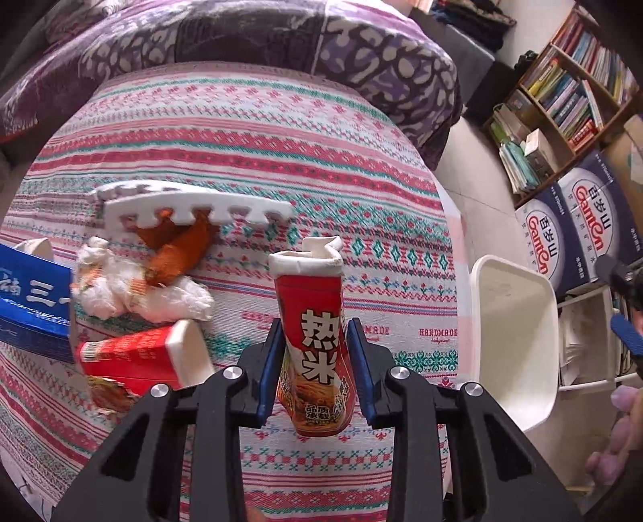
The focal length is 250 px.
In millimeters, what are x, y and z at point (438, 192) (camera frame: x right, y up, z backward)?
(148, 90, -267)

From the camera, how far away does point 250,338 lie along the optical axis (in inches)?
6.52

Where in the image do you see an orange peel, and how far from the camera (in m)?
(176, 252), 0.151 m

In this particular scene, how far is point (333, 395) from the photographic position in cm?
10.1

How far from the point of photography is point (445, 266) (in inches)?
8.61

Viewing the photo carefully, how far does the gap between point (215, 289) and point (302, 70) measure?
38.3 centimetres

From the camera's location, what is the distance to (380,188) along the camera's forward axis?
0.23 meters

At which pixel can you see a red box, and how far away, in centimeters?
(140, 357), 10.8 centimeters

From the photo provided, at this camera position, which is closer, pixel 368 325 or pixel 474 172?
pixel 368 325

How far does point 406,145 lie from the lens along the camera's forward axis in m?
0.29

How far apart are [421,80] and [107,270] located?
50.7 cm

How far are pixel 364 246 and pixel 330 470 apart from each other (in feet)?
0.61

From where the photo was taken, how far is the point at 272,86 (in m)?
0.26

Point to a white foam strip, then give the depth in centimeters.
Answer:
[193,204], 15.6 centimeters

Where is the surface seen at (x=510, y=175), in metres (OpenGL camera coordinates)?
(0.764, 0.359, -0.707)

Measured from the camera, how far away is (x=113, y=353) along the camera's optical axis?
0.342 ft

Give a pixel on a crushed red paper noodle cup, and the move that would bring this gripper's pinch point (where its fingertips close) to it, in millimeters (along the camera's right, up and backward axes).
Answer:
(311,329), offset (-2, 11, 37)

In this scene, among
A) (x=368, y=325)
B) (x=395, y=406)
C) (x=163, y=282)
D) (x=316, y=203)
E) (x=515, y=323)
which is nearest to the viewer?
(x=395, y=406)

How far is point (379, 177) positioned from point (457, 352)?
189mm

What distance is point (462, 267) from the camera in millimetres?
230

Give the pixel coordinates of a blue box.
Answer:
[31, 301]

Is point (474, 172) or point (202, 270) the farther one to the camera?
point (474, 172)

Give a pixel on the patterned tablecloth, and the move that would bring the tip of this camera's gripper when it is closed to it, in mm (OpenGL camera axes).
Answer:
(249, 133), offset (-69, 172, -92)
